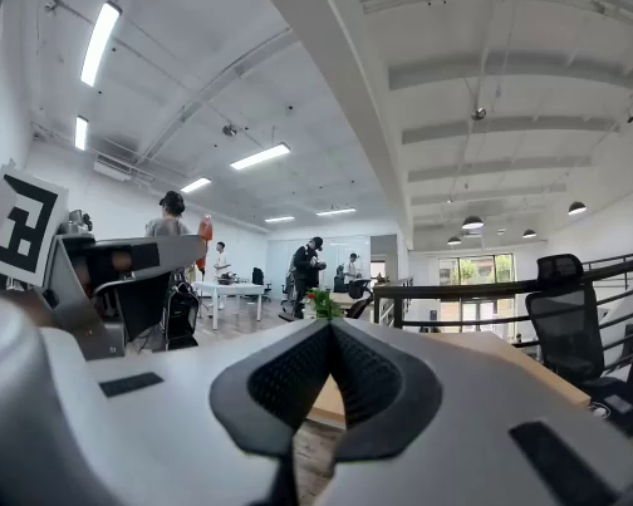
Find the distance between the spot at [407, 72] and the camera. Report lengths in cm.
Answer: Somewhere near 168.5 centimetres.
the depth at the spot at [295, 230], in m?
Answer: 6.911 metres.
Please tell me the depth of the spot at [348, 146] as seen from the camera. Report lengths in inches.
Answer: About 139.9 inches from the camera.
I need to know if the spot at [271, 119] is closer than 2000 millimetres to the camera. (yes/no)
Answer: No.
